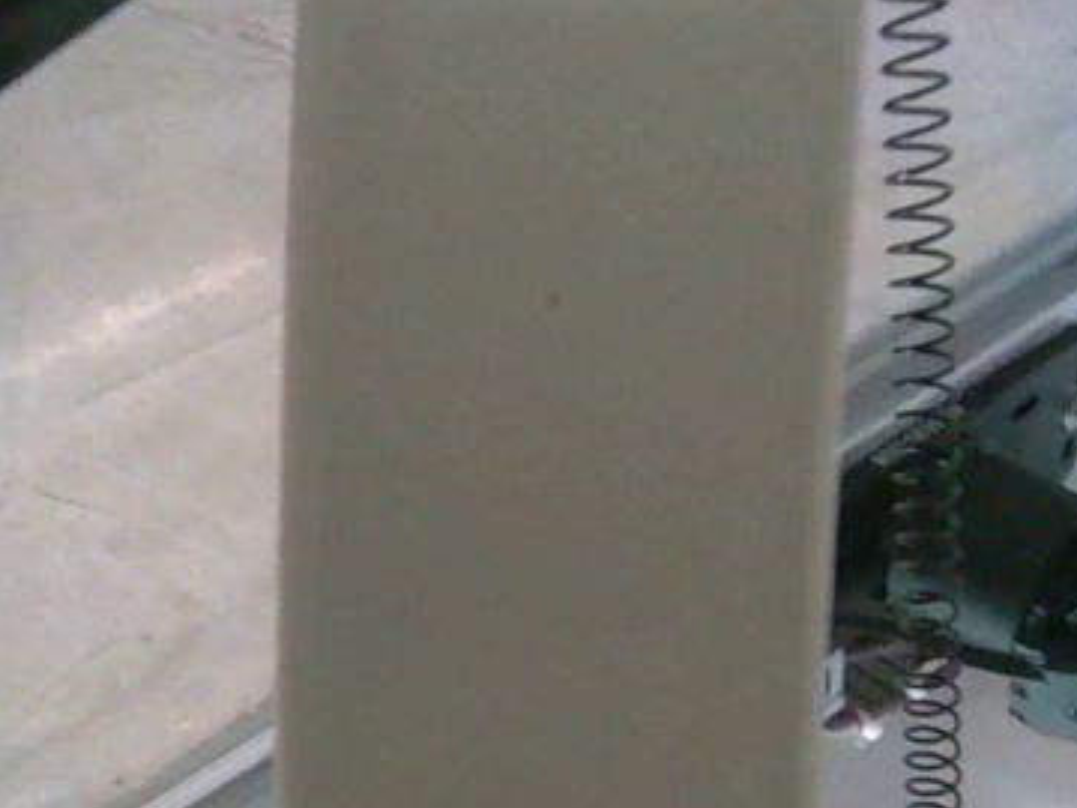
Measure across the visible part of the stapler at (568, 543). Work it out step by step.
Actual size: about 2.4 cm
Edges: (283, 536), (830, 551)
Size in pixels = sqrt((830 - 283)^2 + (551 - 536)^2) = 547 px
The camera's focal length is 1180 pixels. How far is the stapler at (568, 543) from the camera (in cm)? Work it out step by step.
Depth = focal length * actual size / size in pixels = 1180 * 2.4 / 547 = 5.2 cm
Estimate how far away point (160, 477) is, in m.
0.240
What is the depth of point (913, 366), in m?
0.388
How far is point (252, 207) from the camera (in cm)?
22.5
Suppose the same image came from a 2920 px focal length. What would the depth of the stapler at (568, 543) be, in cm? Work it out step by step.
Depth = focal length * actual size / size in pixels = 2920 * 2.4 / 547 = 12.8 cm
